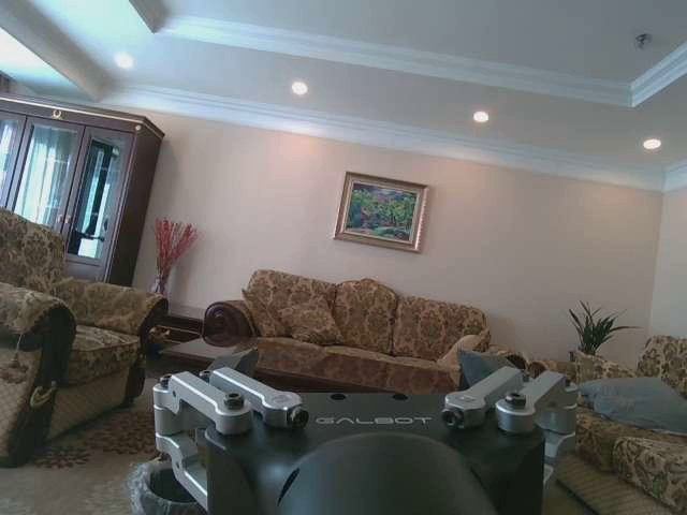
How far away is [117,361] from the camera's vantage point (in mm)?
2090

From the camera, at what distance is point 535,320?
3825 millimetres

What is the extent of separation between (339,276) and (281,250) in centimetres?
59.3

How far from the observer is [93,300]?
7.976 ft

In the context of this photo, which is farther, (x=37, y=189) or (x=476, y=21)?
(x=37, y=189)

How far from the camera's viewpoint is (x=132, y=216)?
374.7 cm

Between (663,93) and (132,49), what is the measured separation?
3.950 metres

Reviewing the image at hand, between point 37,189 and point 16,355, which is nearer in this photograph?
point 16,355

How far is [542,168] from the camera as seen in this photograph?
395.3cm

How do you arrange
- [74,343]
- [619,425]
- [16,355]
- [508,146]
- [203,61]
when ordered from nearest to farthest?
[16,355], [74,343], [619,425], [203,61], [508,146]

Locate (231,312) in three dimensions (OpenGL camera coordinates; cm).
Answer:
(-76.1, -37.2, -298.4)

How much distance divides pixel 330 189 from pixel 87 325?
234.7 cm

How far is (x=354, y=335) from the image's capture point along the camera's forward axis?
3510 millimetres

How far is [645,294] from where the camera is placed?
3.833 metres

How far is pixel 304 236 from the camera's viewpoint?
394.6 centimetres

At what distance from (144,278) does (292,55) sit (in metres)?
2.407

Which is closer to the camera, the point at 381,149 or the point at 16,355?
the point at 16,355

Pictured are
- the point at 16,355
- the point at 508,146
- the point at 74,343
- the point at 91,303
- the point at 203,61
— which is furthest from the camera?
the point at 508,146

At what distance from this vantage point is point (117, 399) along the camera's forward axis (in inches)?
90.01

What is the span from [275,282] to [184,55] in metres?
1.991

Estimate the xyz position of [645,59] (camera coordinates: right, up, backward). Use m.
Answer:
(1.950, 1.278, -2.648)

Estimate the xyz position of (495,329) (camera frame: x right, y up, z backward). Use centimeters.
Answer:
(142.4, -63.3, -381.3)

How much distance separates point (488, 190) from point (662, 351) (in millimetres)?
1940
